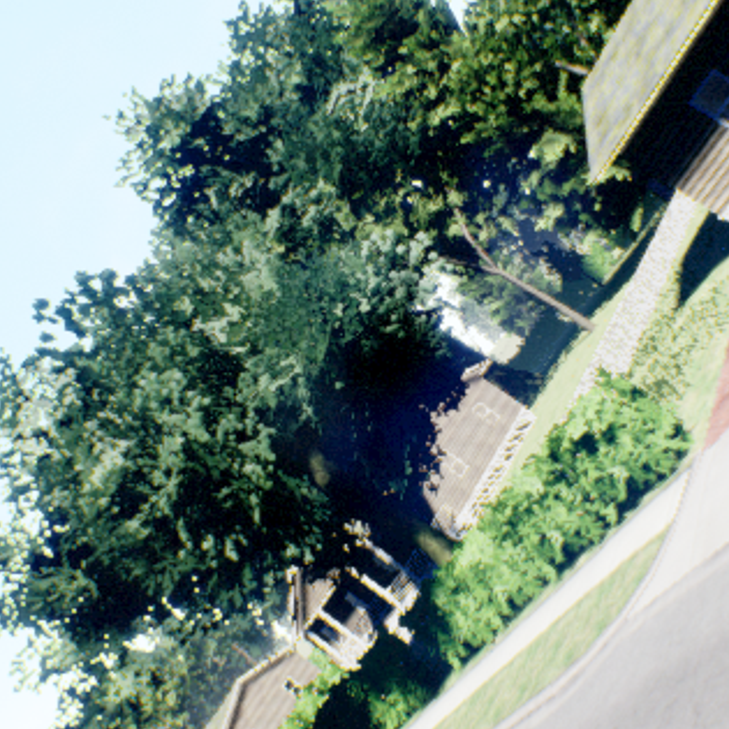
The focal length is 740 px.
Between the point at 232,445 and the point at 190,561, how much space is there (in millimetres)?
2706

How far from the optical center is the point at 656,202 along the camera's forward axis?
68.1m

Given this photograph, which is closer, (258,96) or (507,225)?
(507,225)

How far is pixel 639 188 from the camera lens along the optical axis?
43.3m

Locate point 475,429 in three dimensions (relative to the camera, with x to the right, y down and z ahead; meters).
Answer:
(6.58, 3.70, 43.38)

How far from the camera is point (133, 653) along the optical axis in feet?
58.8

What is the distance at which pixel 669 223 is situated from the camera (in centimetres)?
3424

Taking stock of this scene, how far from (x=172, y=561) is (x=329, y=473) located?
402cm

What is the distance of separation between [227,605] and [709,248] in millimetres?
19699

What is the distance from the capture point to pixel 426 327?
15764 millimetres

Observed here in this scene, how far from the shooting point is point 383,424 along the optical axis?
19.8 metres

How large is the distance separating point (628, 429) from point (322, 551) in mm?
12523

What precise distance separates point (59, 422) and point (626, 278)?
1613 inches

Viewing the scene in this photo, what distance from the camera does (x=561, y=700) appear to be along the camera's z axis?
463 inches

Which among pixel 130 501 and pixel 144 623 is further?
pixel 144 623

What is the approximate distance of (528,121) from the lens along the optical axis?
43719 mm

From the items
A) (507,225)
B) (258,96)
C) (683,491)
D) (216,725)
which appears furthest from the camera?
(216,725)

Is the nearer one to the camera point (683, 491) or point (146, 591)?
point (683, 491)

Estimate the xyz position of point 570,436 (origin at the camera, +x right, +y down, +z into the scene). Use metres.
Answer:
(3.93, 1.33, 13.95)

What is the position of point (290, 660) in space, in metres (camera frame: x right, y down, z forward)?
(-6.05, 24.56, 63.53)

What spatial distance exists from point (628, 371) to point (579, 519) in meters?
11.2

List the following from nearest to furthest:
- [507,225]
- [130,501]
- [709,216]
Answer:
[130,501] < [709,216] < [507,225]

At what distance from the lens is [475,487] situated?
40342 millimetres
